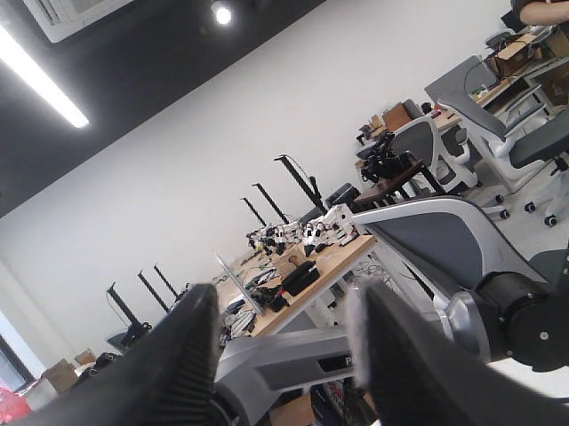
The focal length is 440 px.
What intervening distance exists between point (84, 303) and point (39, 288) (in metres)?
0.557

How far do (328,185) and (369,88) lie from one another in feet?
4.438

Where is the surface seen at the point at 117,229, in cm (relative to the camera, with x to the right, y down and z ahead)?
(-200.8, 43.5, 523.2)

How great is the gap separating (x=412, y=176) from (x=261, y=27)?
402.6 centimetres

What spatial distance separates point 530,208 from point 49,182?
502.2 cm

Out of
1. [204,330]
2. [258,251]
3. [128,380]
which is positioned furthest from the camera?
[258,251]

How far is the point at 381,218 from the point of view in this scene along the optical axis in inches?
43.19

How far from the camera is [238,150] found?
5418mm

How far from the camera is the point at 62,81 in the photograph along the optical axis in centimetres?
487.5

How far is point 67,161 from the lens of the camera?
526.3cm

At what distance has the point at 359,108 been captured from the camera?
5498 mm

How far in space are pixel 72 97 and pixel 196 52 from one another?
1.534 metres

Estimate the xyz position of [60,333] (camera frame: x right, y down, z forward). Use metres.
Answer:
(-2.593, 1.619, 5.070)

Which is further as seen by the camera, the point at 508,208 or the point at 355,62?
the point at 355,62

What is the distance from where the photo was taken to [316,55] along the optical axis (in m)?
5.556

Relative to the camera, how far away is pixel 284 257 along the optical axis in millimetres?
2105

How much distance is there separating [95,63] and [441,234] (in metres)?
4.825

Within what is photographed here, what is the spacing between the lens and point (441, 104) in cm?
285.3

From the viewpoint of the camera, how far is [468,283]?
1.230 meters

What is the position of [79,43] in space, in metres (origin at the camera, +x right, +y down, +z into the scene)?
(-2.130, -1.543, 4.541)

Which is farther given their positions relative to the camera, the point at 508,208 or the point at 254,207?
the point at 254,207

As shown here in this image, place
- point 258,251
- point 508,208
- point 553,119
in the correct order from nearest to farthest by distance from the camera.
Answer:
point 553,119
point 508,208
point 258,251
